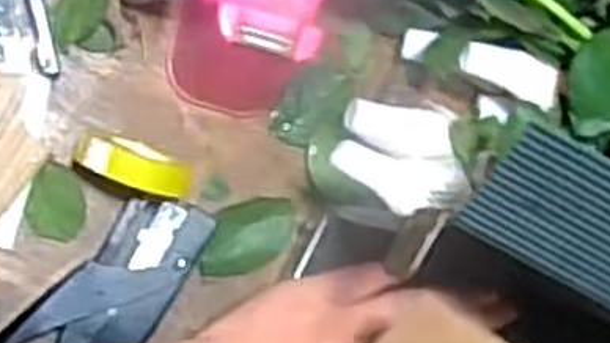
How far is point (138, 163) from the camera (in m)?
0.540
